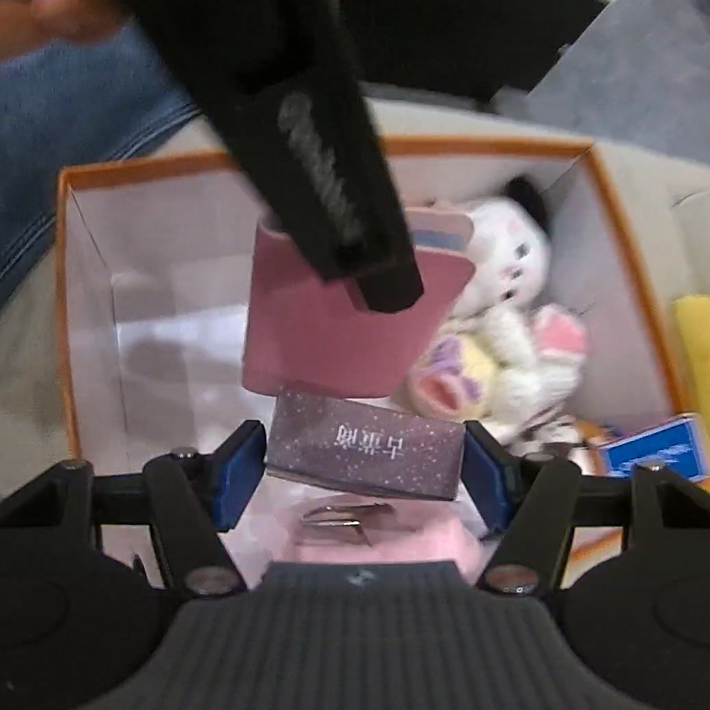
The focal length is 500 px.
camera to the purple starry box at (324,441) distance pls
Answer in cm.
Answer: 11.9 cm
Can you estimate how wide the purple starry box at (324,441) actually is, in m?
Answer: 0.022 m
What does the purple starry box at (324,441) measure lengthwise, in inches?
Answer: 1.9 in
